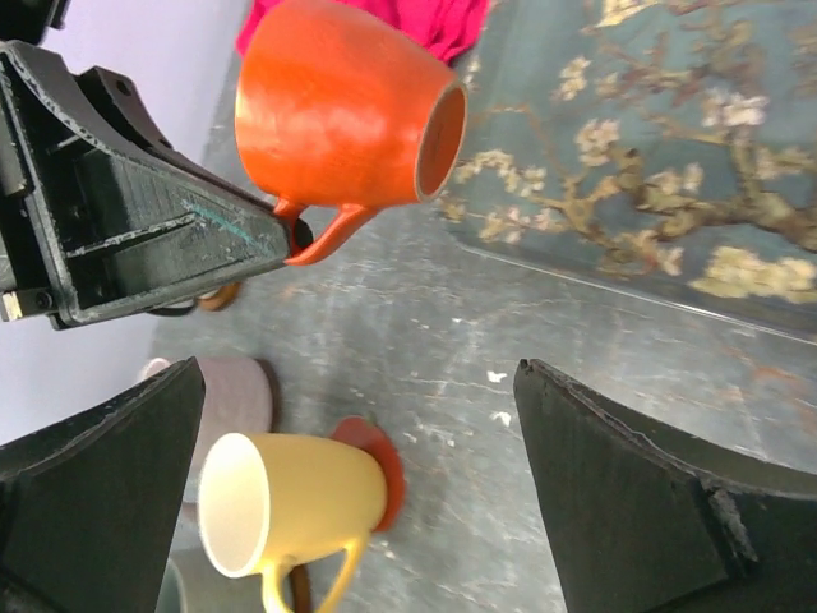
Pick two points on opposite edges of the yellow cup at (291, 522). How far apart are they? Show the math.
Physical span ≈ 11.3 cm
Endpoints: (199, 522), (377, 522)
Apparent span = 377 − 199 = 178 px
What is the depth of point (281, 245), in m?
0.185
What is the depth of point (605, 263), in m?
0.284
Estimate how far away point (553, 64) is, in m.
0.323
